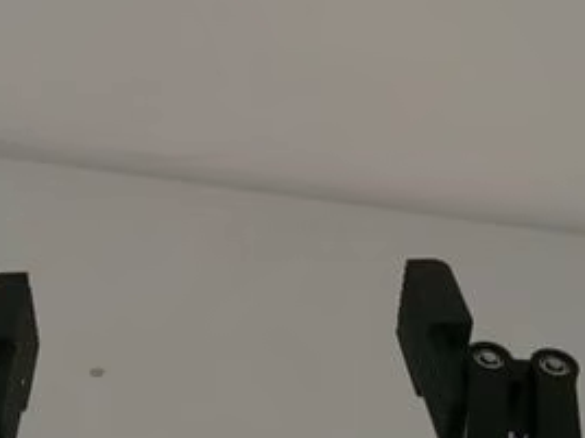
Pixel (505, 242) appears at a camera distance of 16 inches.
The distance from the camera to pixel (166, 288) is 14 inches.
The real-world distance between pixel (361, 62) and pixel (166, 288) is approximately 5 inches.
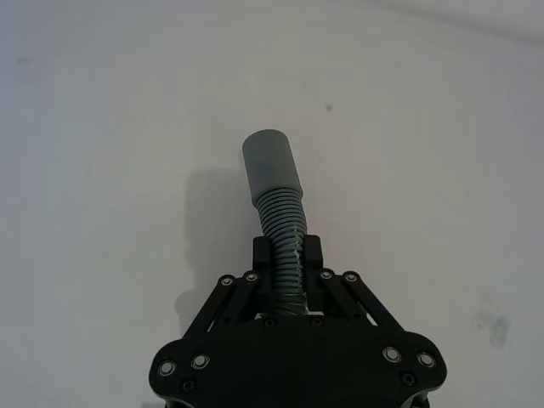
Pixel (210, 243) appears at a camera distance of 7 inches.
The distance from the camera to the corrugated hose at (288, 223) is 7 inches.
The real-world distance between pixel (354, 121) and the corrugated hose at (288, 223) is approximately 4 inches.
